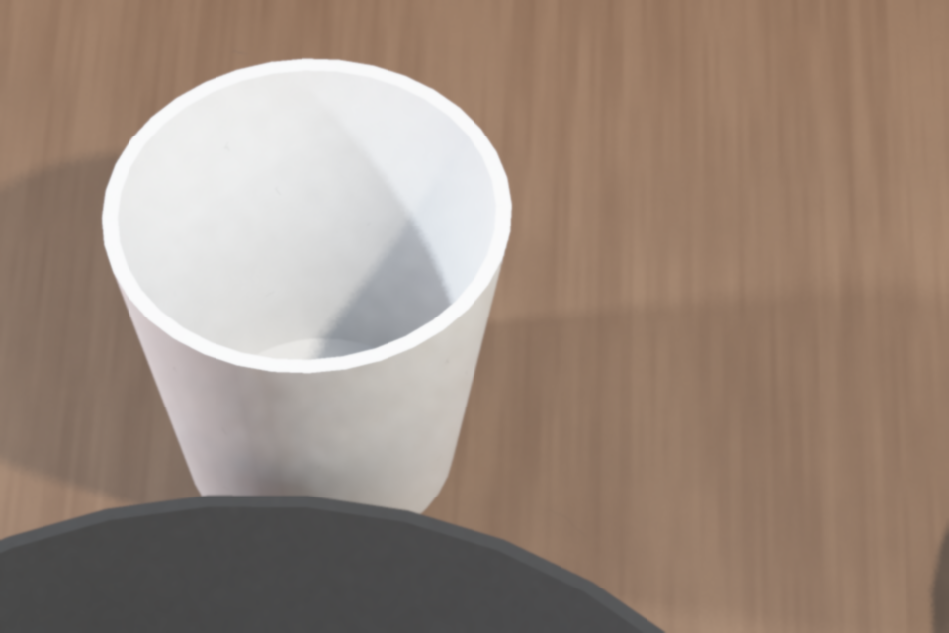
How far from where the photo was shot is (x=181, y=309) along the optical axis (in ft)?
2.929

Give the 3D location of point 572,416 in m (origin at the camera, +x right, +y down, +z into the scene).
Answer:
(0.022, 0.022, 0.916)

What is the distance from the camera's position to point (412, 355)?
2.724 ft

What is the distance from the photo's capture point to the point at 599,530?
2.942 ft

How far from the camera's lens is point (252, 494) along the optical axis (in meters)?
0.876

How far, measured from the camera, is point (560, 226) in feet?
3.120

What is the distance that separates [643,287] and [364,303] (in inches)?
2.64

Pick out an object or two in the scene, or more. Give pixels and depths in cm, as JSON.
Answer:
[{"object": "cup", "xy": [311, 269], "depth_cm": 91.2}]

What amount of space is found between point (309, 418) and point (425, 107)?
7.5 centimetres

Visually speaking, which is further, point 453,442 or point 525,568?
point 453,442

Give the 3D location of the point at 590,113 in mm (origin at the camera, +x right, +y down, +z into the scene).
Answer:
(27, -48, 973)

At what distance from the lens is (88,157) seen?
965mm

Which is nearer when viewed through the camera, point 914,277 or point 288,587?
point 288,587

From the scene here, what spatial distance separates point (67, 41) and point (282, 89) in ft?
0.413

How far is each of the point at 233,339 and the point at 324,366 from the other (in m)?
0.094

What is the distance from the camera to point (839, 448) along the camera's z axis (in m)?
0.910

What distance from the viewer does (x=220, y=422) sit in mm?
852
